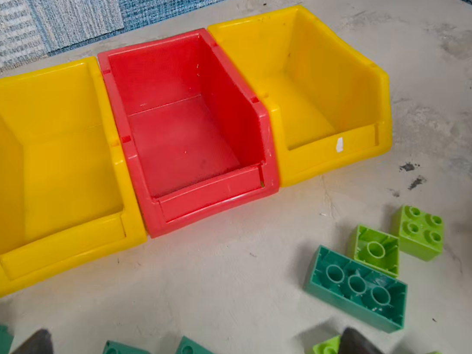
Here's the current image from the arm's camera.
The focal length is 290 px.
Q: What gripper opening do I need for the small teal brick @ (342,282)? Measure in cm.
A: My estimate is 3.7 centimeters.
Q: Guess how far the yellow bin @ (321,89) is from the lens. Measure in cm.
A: The depth is 33.2 centimeters.
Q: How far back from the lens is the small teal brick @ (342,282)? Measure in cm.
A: Somewhere near 22.2 centimeters.
